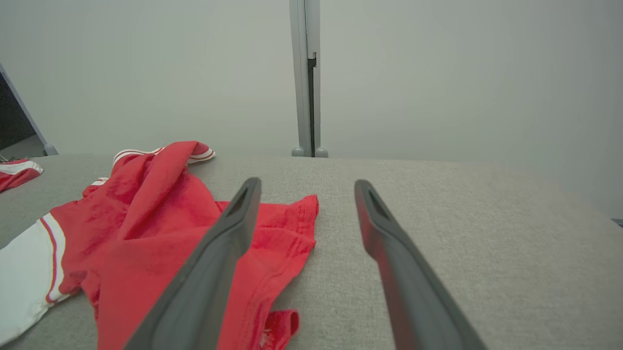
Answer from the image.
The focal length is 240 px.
**Question:** Guess how far the surface at column 320, row 63 is from the lens.
(1) 59 cm
(2) 32 cm
**Answer:** 1

**Question:** Depth estimate for the surface at column 138, row 84, please.
(1) 35 cm
(2) 248 cm
(3) 68 cm
(4) 130 cm
**Answer:** 3

**Question:** Find the depth of the surface at column 82, row 33.
(1) 100 cm
(2) 62 cm
**Answer:** 2

**Question:** How far away from the viewer does the surface at column 443, row 150 sit?
(1) 65 cm
(2) 34 cm
**Answer:** 1

**Question:** So how far is the surface at column 443, row 150 from the surface at column 389, row 260?
(1) 325 cm
(2) 68 cm
(3) 149 cm
(4) 710 cm
**Answer:** 2

